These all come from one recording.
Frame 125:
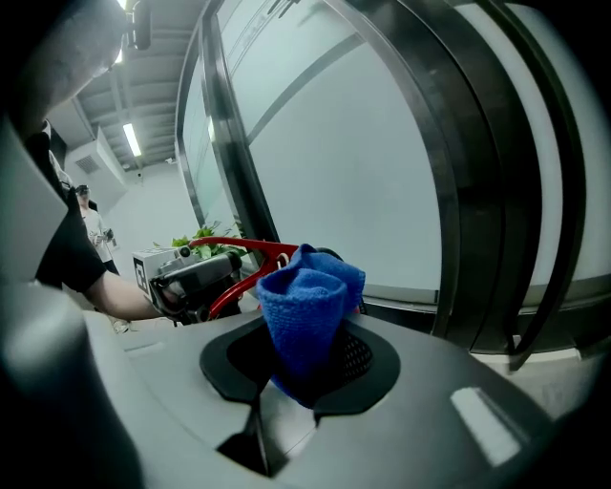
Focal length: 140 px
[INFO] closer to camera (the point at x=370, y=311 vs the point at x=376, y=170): The point at x=376, y=170.
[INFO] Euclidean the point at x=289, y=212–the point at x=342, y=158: 10.2 inches.
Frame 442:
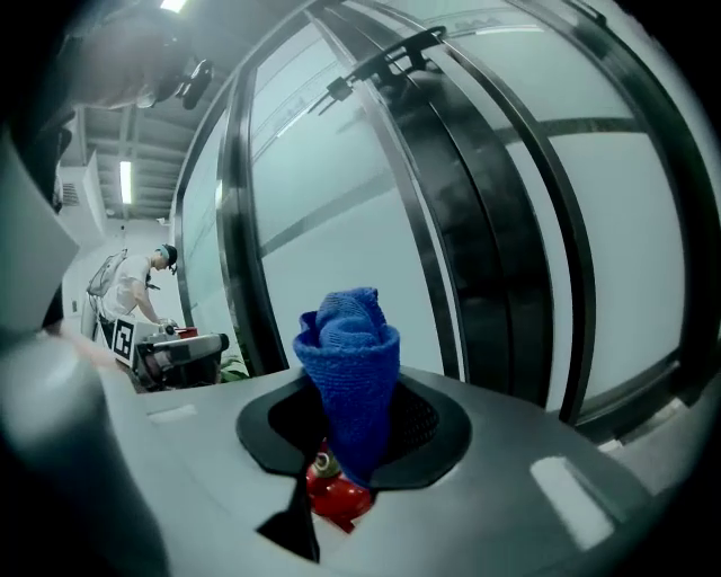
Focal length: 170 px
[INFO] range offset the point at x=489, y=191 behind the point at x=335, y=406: 5.6 inches.
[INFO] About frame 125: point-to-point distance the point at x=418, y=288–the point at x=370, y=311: 6.4 inches.
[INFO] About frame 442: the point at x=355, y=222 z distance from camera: 14.3 inches.
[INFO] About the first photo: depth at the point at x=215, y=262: 6.2 inches.
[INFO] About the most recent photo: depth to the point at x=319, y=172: 15.4 inches.
